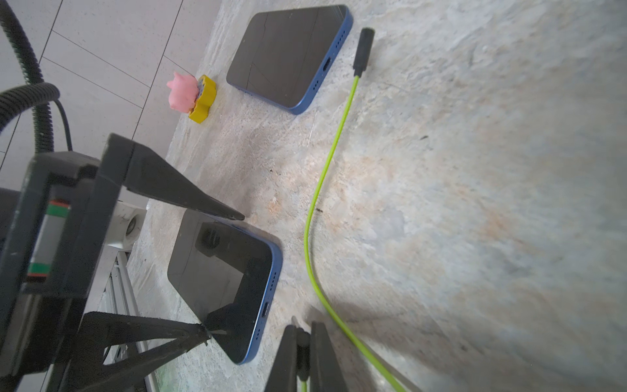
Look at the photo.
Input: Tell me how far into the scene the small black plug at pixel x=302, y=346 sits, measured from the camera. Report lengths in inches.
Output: 3.1
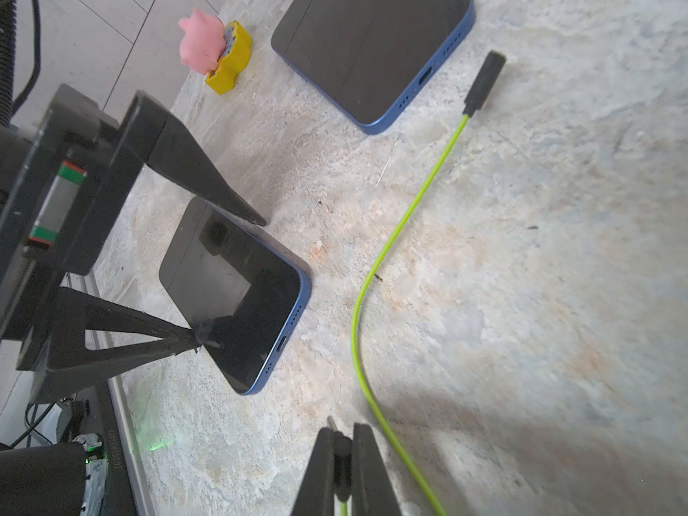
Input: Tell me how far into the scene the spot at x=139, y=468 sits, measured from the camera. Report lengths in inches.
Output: 7.6
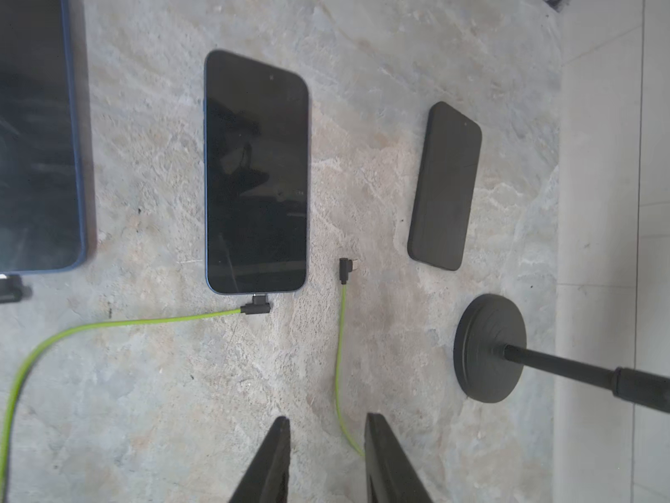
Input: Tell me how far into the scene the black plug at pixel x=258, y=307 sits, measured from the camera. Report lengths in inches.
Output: 7.8
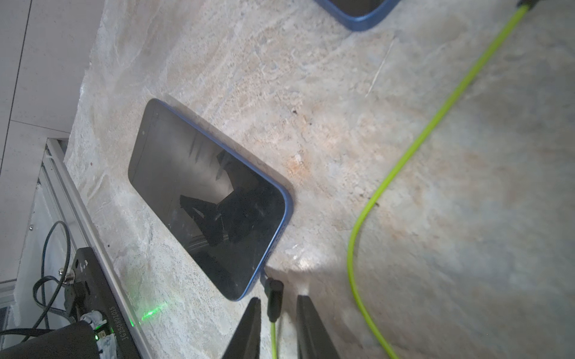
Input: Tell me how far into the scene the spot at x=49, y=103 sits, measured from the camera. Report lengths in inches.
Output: 11.9
